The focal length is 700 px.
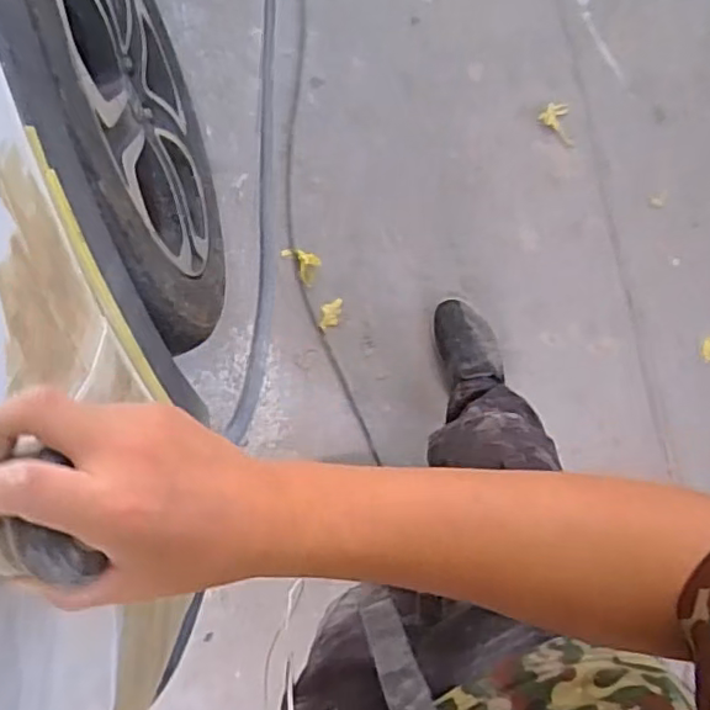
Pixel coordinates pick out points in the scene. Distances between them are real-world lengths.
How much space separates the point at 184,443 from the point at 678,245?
110.9 cm

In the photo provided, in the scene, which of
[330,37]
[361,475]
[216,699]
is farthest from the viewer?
[216,699]

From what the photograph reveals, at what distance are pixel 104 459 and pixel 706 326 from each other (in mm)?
1200

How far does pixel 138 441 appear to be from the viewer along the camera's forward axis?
1.050 ft

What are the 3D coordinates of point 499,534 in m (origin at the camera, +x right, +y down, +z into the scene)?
(0.068, 0.084, 0.331)

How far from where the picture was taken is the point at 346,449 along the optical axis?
1243 mm

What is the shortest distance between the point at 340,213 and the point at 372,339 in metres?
0.223

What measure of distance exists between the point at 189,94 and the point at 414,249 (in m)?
0.445

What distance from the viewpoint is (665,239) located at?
1.210m

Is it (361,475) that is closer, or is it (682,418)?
(361,475)

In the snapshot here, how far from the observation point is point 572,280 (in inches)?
48.37

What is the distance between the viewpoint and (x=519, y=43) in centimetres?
119.2

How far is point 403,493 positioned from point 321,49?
1.005 meters

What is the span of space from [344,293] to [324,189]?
18.1 cm

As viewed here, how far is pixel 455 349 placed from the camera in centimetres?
117.2

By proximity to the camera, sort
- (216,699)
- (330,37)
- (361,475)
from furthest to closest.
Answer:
(216,699), (330,37), (361,475)

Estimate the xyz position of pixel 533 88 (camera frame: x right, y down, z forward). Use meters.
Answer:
(0.302, -0.453, 1.196)

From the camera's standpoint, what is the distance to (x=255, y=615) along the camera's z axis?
127.6cm

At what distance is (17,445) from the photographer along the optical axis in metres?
0.331

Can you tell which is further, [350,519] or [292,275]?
[292,275]

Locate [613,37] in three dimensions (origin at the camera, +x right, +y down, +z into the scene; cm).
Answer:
(44.2, -54.4, 120.7)

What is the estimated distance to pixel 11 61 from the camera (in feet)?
1.471

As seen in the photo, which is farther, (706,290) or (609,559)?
(706,290)
